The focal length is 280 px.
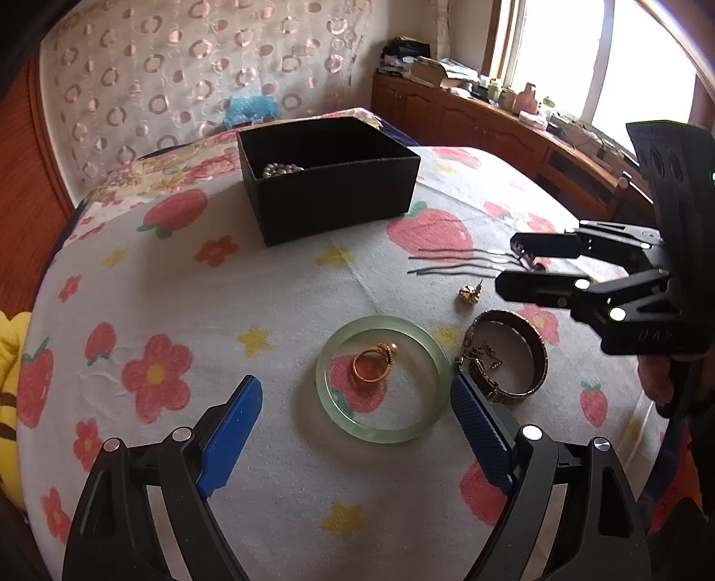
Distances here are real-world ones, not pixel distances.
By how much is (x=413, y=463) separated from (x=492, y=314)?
0.104 metres

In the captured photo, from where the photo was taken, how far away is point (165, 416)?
0.112m

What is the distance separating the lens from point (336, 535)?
0.294ft

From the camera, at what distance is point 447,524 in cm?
9.4

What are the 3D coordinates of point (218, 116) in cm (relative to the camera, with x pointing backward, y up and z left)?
(-137.7, 128.2, 94.5)

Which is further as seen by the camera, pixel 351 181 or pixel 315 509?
pixel 351 181

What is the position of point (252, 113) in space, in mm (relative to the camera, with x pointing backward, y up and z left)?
(-1415, 1275, 698)

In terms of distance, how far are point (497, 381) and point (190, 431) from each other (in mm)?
152

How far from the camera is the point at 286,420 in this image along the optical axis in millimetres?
122

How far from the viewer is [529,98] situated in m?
0.954

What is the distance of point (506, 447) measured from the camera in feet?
0.212

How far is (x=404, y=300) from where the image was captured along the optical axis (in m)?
0.172

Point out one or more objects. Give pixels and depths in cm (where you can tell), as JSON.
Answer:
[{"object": "prongs", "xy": [451, 267], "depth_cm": 19.5}, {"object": "metal bangle", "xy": [510, 353]}, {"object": "jade bangle", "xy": [384, 380]}]

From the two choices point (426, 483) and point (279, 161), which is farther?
point (279, 161)

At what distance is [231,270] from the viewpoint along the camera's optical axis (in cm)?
17.6

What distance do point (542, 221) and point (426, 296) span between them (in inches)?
8.43

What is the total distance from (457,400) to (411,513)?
0.059m

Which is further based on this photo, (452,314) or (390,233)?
(390,233)
